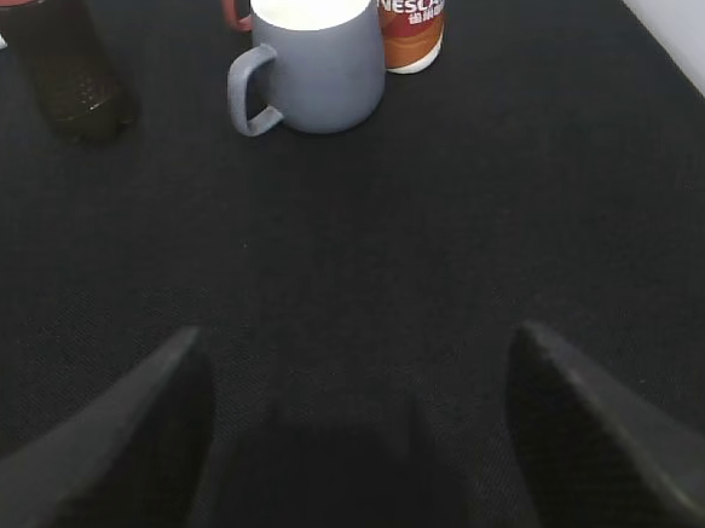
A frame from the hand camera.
**Question:** Give me the depth of the grey mug. (Unit: meters) Reply in plain English.
**Answer:** As far as I can tell, the grey mug is 0.289 m from the camera.

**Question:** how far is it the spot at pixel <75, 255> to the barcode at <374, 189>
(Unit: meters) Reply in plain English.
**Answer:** This photo doesn't show any barcode.

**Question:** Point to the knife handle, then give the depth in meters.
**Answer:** I can't find the knife handle in this picture.

